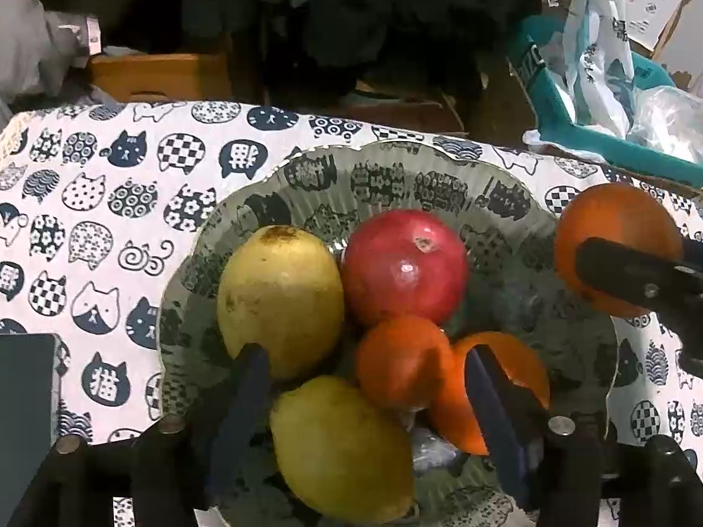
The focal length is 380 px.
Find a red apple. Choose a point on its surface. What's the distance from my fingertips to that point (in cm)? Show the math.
Where the fingertips would meet: at (363, 350), depth ≈ 13.1 cm
Red apple: at (403, 266), depth ≈ 18.3 cm
Ahead = object depth - fingertip depth = 18.3 - 13.1 = 5.2 cm
Right of the fingertips ≈ 1.9 cm
Down from the fingertips ≈ -2.7 cm
Distance = √(ahead² + right² + down²) = √(5.2² + 1.9² + (-2.7)²) = 6.2 cm
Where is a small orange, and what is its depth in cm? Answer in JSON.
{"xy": [398, 360], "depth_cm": 15.7}
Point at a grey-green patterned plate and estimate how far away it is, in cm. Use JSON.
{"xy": [367, 179], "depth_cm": 26.6}
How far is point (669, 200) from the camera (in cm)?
28.8
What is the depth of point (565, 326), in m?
0.221
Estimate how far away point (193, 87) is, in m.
0.603
